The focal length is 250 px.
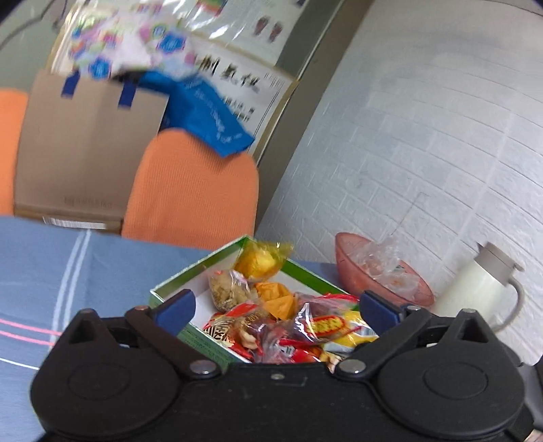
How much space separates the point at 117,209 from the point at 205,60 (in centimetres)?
58.6

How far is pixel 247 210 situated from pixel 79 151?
1.670 feet

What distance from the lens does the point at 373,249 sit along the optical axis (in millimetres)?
504

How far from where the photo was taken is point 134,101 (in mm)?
518

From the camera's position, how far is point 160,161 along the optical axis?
21.31 inches

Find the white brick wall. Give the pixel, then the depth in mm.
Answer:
[424, 135], 590 mm

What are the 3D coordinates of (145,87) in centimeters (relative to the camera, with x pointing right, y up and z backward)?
(-36.2, 39.0, -53.1)

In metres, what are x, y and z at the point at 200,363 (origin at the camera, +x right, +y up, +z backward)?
(-0.022, -0.036, -0.061)

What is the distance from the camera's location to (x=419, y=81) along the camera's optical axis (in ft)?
1.969

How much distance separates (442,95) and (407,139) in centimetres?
18.7

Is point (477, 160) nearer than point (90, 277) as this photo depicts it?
No

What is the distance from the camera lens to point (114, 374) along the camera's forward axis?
0.049 m

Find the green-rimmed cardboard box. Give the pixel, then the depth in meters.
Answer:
(200, 268), 0.284 meters

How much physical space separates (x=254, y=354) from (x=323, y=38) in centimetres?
111.6

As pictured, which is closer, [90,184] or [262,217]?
[90,184]

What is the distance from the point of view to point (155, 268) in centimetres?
32.3

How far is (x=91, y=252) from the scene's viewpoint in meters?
0.275

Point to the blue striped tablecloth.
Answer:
[51, 272]

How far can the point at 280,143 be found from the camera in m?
1.026

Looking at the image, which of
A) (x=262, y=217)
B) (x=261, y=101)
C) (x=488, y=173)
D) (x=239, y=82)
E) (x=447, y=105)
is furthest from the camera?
(x=262, y=217)
